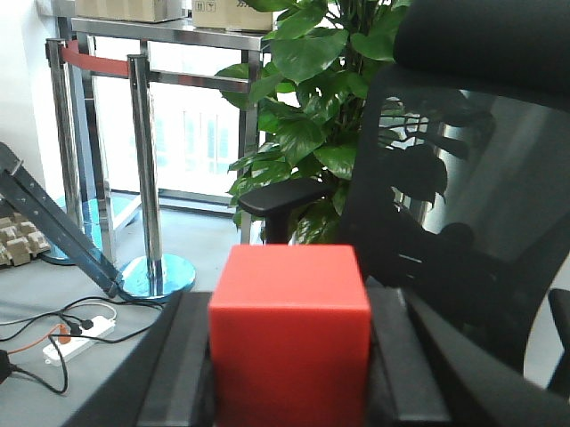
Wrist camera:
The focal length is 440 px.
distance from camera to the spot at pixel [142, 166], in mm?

Maybe 1482mm.

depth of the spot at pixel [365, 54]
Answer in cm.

109.4cm from the camera.

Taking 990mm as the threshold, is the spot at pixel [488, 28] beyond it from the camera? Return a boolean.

false

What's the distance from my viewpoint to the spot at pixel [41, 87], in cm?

It's roughly 181.2cm from the lens.

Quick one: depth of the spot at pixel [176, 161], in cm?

The camera is 220.8cm from the spot at pixel [176, 161].

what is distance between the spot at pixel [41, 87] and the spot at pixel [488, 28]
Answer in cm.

Roughly 170.8cm.

